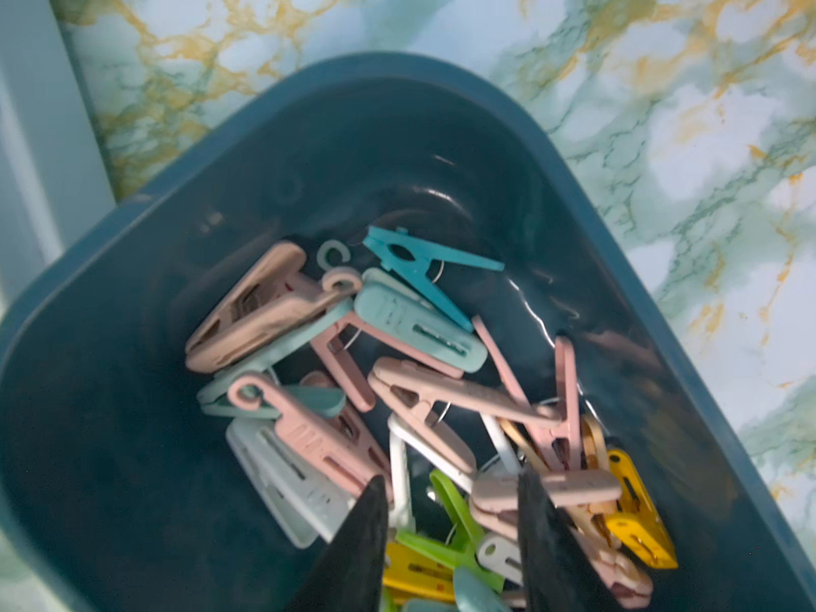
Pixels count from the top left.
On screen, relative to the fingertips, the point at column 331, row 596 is lower.
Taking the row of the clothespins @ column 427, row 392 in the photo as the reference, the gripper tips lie below it.
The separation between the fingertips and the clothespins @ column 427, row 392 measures 4.3 centimetres.
